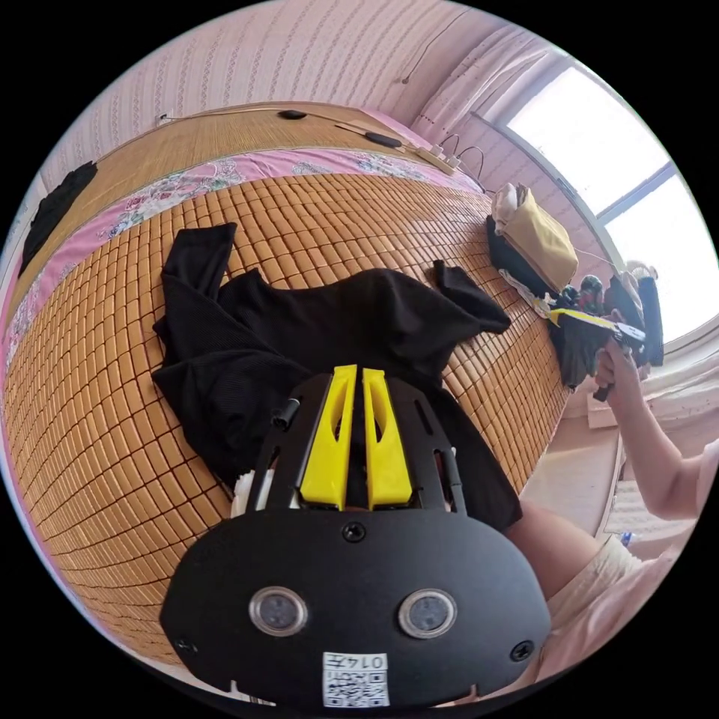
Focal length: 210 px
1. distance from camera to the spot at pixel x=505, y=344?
46.1 cm.
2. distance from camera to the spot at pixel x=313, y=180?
39.8 cm.
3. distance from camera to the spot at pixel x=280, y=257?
31.3 cm.
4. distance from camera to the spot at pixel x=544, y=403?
48.2 cm.
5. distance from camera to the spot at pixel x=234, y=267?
28.0 cm.
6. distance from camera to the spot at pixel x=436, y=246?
46.8 cm.
